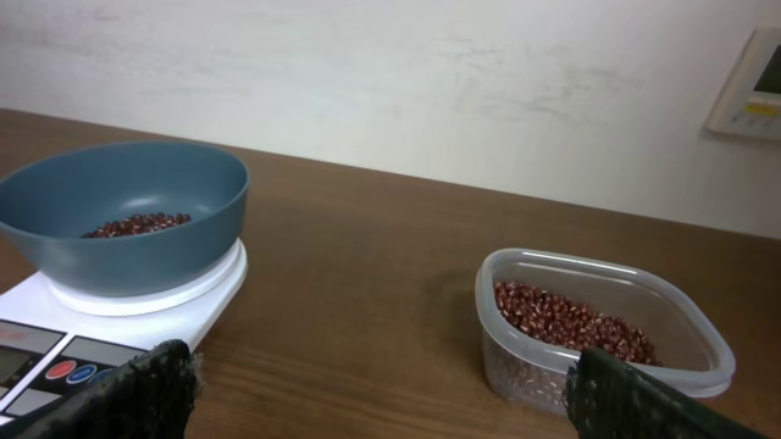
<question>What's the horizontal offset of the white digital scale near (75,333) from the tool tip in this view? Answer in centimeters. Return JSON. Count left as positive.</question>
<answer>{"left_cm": 21.7}</answer>
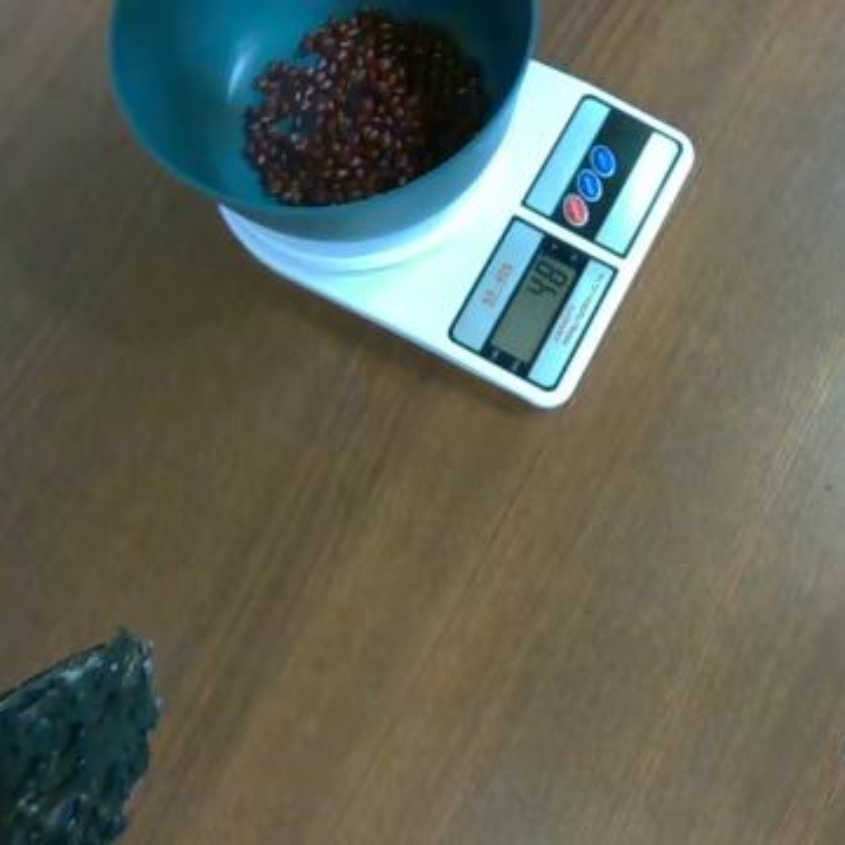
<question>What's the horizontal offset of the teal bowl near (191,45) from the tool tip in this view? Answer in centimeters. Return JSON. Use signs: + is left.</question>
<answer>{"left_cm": 14.3}</answer>
